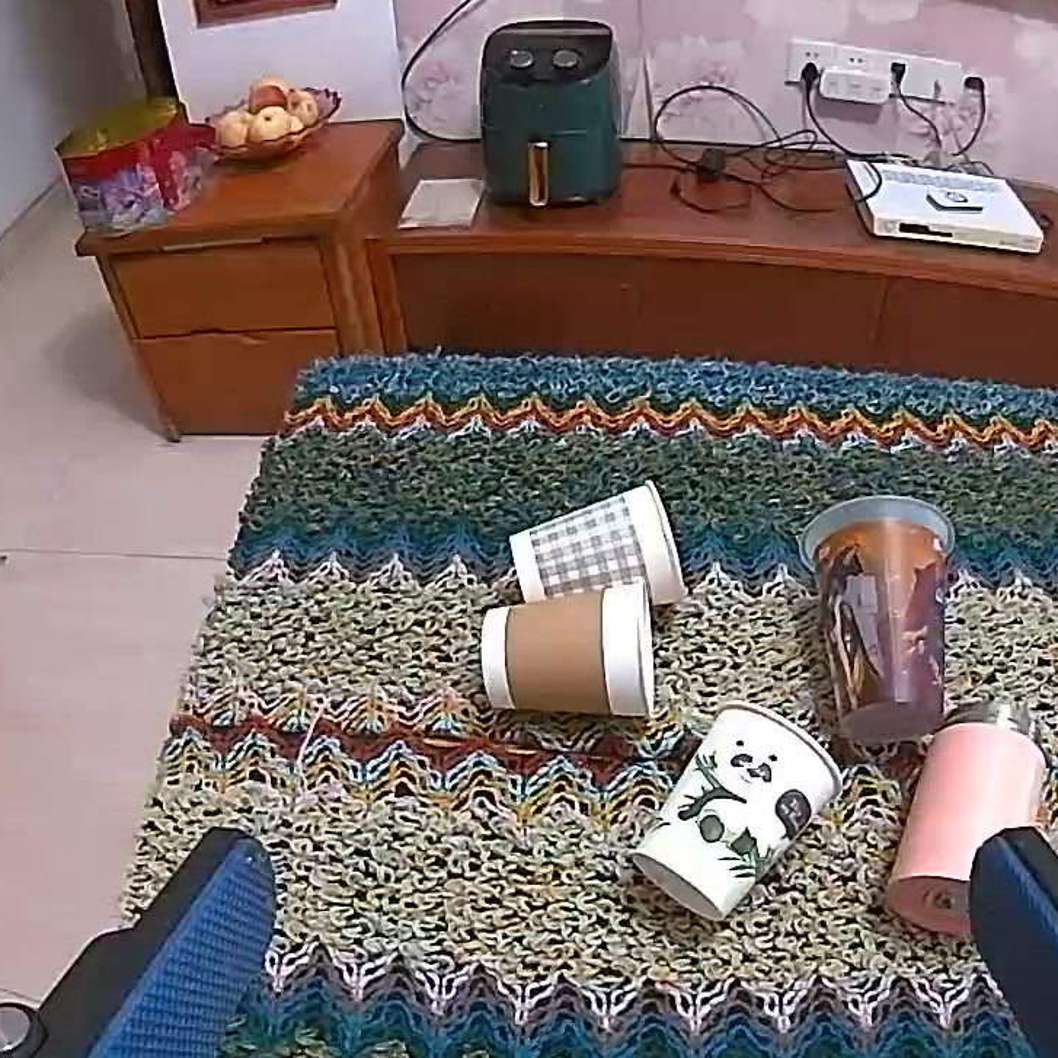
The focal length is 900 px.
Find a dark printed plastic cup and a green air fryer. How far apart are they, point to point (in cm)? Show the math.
Dark printed plastic cup: pixel (881, 552), depth ≈ 44.9 cm
Green air fryer: pixel (549, 79), depth ≈ 120.6 cm
Offset in the image plane ≈ 79.1 cm
Depth offset = 120.6 - 44.9 = 75.7 cm
Distance = sqrt(offset in the image plane^2 + depth offset^2) = sqrt(79.1^2 + 75.7^2) = 109.5 cm
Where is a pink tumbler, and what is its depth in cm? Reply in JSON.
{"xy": [977, 788], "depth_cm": 38.3}
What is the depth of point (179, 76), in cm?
135.3
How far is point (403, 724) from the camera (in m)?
0.47
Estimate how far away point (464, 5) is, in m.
1.35
